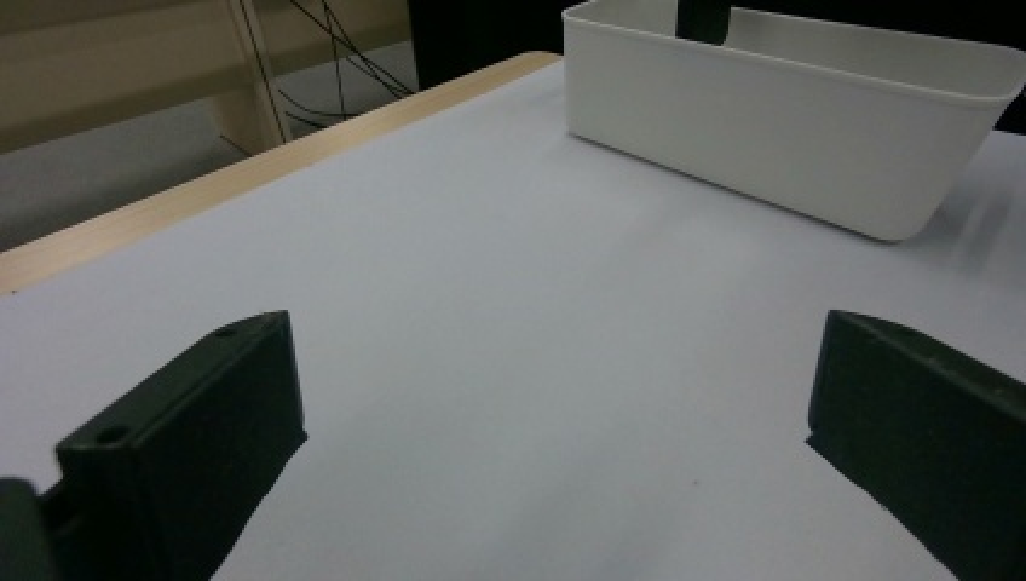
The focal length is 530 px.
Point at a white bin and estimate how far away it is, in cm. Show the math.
Pixel: (785, 114)
Endpoints: (566, 88), (978, 148)
Span in the image = √((978 − 566)² + (148 − 88)²) = 416 px
Actual span ≈ 26.1 cm
Depth = focal length × actual span ÷ span in the image = 530 × 26.1 ÷ 416 = 33.3 cm
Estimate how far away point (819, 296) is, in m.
0.294
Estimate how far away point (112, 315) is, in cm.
28.5
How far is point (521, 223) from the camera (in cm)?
35.3
